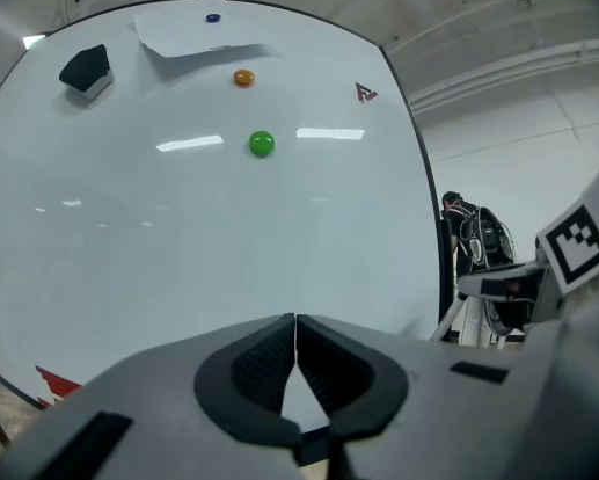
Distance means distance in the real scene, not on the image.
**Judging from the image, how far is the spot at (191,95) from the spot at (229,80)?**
2.4 inches

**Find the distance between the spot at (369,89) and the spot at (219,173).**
13.7 inches

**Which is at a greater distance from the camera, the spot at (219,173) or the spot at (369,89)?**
The spot at (369,89)

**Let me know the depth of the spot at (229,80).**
7.2 inches

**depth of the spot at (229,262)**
6.8 inches

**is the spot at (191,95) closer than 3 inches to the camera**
Nope

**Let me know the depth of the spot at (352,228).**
9.0 inches

